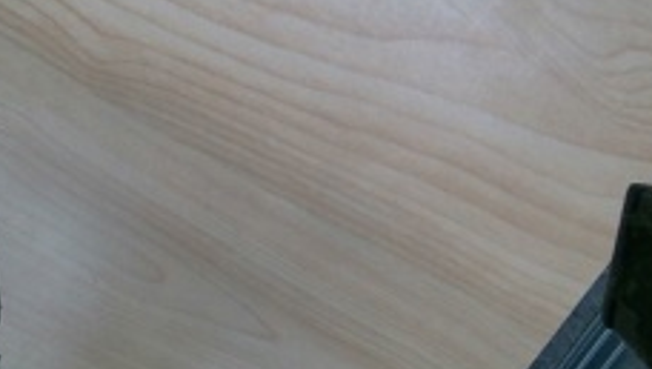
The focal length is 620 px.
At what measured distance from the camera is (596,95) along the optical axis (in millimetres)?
238

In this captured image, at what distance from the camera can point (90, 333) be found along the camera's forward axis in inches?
8.72

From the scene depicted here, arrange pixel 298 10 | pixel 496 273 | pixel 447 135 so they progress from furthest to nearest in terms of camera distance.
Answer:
pixel 496 273
pixel 447 135
pixel 298 10

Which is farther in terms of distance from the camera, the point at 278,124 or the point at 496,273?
the point at 496,273

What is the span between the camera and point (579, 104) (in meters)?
0.237

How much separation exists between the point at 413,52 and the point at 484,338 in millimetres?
119

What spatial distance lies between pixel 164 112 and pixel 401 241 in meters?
0.099

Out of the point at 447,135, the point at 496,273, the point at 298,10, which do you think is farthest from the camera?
the point at 496,273

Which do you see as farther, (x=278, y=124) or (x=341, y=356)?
(x=341, y=356)

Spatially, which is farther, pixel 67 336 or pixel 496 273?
pixel 496 273

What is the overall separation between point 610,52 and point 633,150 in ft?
0.129

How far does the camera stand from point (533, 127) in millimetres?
236

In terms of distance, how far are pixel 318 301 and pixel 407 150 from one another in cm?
6.6

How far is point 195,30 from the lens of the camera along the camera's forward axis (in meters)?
0.199

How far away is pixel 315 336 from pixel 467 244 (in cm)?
6.7

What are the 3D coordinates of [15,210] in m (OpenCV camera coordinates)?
(-0.107, 0.009, 0.202)

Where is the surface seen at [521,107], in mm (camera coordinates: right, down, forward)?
(69, -28, 233)

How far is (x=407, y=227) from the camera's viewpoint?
9.32 inches

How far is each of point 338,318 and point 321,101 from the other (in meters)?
0.085

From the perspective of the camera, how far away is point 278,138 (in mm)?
216

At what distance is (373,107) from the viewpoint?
220 mm

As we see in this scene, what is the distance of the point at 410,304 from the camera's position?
0.247m

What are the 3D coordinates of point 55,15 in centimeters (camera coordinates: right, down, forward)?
(-8.6, -5.4, 18.7)
